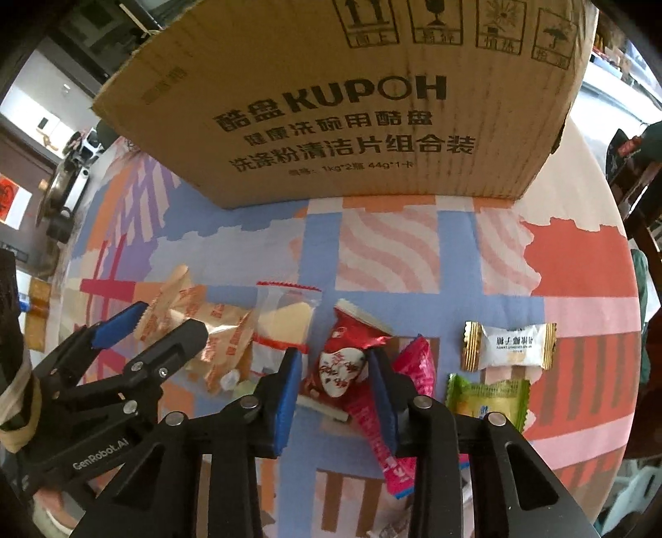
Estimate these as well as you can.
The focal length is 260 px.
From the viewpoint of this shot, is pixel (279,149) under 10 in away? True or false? True.
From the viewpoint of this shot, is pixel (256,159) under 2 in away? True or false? False.
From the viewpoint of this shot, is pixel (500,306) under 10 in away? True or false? True.
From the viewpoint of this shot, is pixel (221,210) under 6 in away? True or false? False.
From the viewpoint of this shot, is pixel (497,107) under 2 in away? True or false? False.
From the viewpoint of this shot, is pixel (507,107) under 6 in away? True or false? True.
